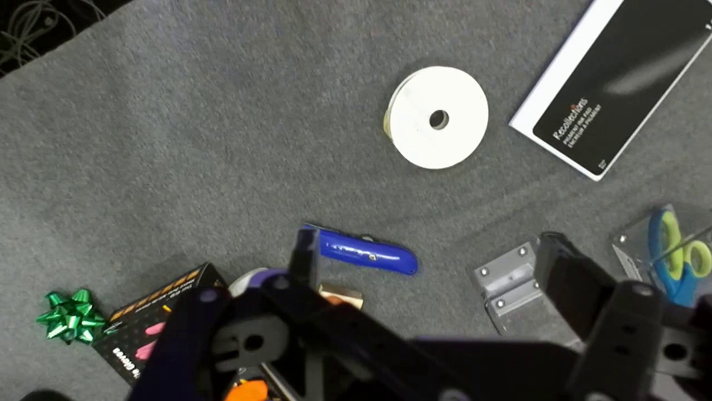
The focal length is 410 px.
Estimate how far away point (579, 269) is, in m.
0.132
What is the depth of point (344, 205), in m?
0.463
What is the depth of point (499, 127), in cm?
44.6
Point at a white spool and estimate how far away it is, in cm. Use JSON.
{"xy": [436, 117], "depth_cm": 43.2}
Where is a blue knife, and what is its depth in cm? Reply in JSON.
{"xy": [359, 251], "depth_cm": 46.6}
